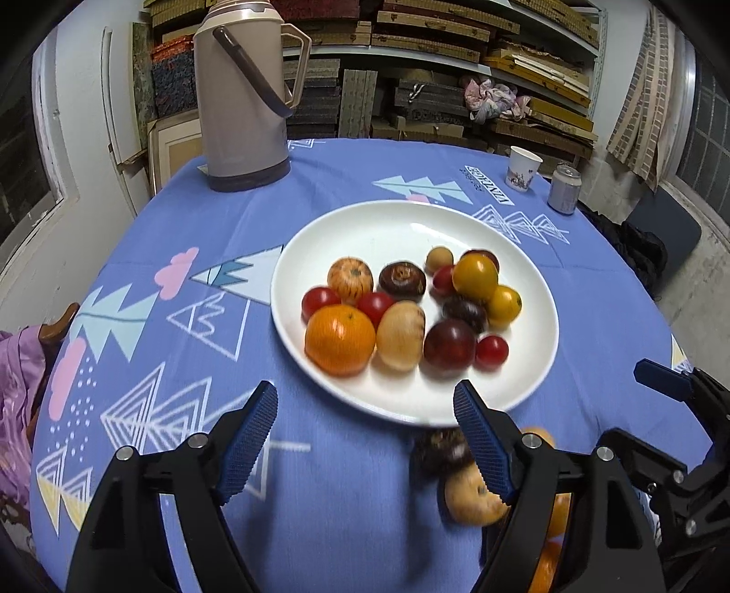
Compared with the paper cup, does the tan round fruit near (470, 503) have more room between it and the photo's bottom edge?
no
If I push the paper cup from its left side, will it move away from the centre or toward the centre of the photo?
away from the centre
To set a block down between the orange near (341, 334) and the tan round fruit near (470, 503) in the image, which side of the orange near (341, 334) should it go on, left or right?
right
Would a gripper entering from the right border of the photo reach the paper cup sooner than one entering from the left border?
yes
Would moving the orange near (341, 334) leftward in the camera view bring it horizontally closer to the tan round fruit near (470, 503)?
no
